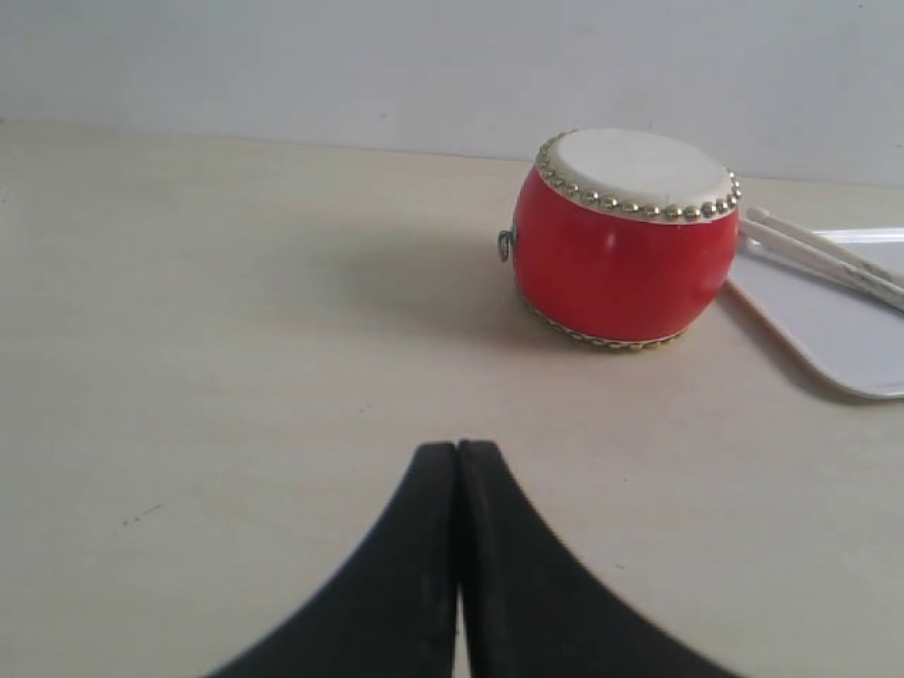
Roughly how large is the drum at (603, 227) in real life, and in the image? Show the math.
True size ~ 13.2 cm
Edge pixels: (522, 189), (722, 284)
Size in the image = sqrt((722 - 522)**2 + (284 - 189)**2) = 221 px
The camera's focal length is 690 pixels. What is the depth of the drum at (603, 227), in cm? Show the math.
Depth = focal length * true size / size in the image = 690 * 13.2 / 221 = 41.2 cm
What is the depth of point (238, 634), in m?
0.27
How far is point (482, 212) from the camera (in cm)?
58.0
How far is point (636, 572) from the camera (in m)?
0.31
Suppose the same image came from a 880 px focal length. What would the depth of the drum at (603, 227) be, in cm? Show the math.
Depth = focal length * true size / size in the image = 880 * 13.2 / 221 = 52.6 cm
